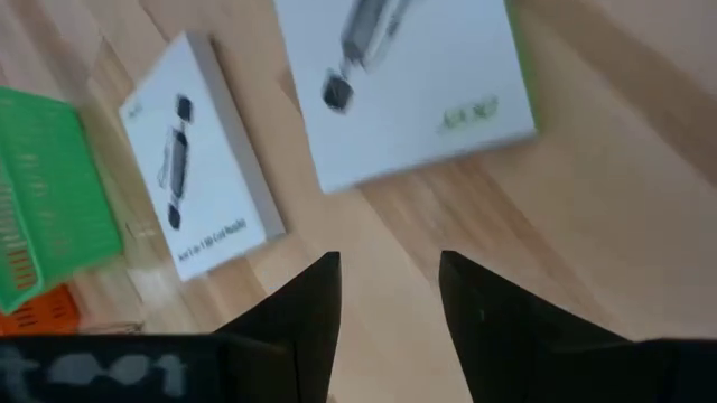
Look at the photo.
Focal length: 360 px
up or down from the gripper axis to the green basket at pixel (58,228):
down
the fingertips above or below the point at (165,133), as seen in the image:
below
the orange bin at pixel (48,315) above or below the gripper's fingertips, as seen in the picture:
below
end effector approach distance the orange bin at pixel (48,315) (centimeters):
18.0
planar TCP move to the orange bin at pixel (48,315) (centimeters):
left 30.1 / down 15.4
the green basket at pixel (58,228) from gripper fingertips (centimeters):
25.6
